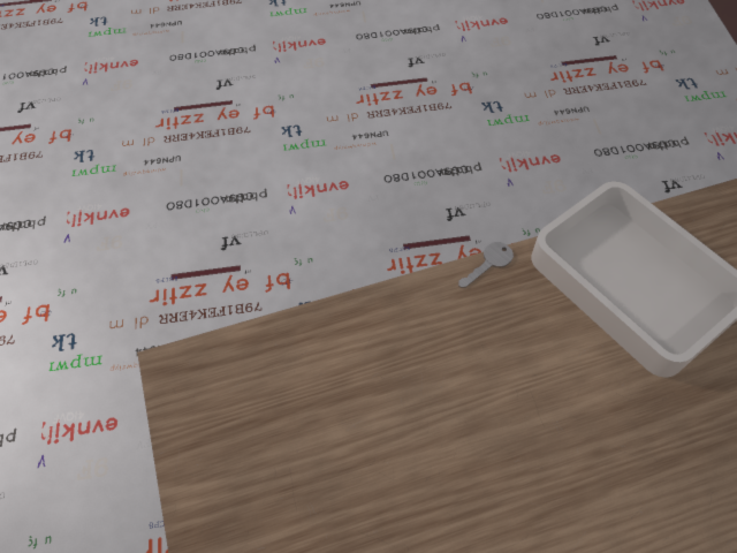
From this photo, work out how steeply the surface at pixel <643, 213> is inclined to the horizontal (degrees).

~89°

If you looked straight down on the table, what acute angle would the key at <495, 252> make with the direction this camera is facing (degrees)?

~51°

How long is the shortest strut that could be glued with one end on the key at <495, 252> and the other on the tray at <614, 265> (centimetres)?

~1.5 cm

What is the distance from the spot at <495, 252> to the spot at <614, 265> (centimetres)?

~9.1 cm

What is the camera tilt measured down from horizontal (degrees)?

~58°

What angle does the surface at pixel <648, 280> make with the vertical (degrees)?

~90°

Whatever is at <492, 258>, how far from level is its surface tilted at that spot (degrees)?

~2°

